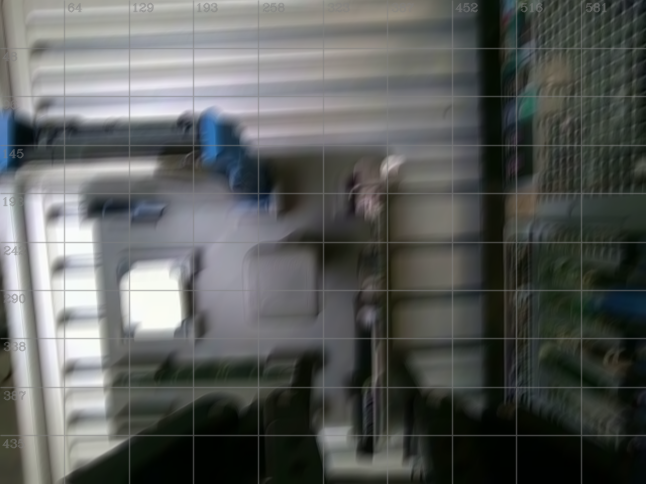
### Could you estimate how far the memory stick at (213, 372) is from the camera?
~28 cm

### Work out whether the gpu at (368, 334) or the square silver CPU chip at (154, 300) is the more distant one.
The square silver CPU chip

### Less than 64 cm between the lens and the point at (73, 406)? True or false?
True

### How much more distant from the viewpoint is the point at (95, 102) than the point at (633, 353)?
~13 cm

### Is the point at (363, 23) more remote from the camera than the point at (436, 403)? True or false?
True

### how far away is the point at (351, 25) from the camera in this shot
~29 cm

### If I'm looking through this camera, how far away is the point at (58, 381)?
~30 cm

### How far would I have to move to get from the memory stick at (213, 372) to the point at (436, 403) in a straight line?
~21 cm

